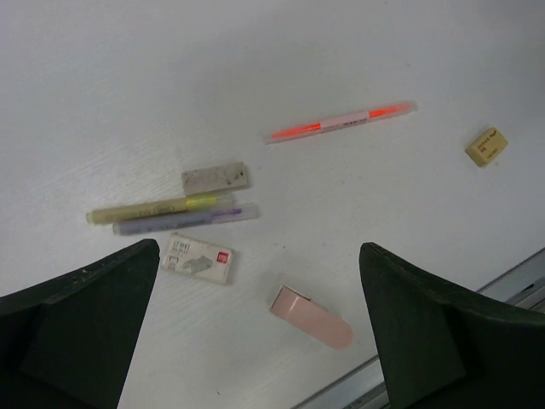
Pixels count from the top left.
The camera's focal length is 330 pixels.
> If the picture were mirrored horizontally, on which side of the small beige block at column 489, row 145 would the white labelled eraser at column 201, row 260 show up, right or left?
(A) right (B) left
A
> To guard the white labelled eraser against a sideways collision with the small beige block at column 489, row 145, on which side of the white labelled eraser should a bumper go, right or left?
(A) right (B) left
A
